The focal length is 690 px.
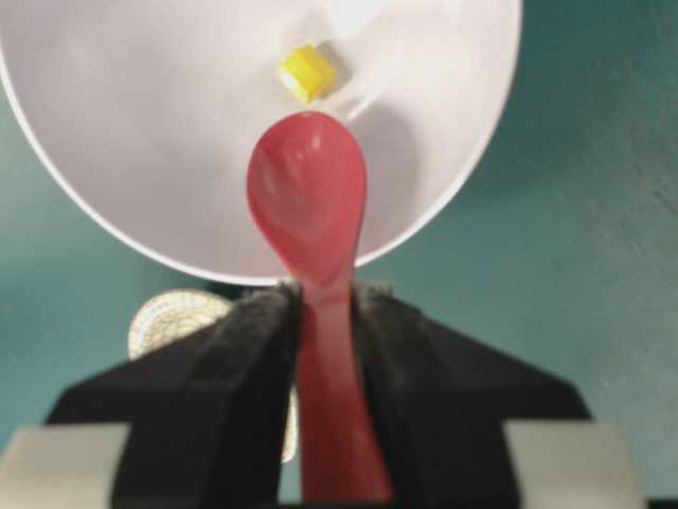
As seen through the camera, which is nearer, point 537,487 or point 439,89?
point 537,487

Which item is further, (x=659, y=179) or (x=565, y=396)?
(x=659, y=179)

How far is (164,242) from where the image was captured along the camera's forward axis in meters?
0.20

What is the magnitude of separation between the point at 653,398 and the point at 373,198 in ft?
0.47

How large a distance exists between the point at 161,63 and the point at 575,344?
0.18 metres

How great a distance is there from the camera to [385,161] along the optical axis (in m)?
0.20

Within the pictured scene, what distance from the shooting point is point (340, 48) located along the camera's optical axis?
0.21 meters

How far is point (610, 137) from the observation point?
0.720 ft

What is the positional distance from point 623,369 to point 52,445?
22.9cm

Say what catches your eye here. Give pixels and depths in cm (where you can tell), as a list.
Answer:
- white bowl (159,128): 21.7 cm
- pink-red spoon (308,197)
- tiny yellow hexagonal prism block (306,72): 21.3 cm

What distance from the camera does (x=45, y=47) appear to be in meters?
0.20

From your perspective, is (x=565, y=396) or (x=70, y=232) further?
(x=70, y=232)

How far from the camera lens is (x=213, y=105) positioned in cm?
22.4

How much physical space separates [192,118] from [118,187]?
0.116ft

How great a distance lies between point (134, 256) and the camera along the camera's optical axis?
273 millimetres

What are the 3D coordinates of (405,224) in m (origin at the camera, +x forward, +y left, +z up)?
(0.184, -0.019, 0.011)

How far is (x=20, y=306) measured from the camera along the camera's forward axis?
29.6 centimetres

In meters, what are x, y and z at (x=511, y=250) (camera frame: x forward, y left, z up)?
(0.243, -0.062, 0.005)
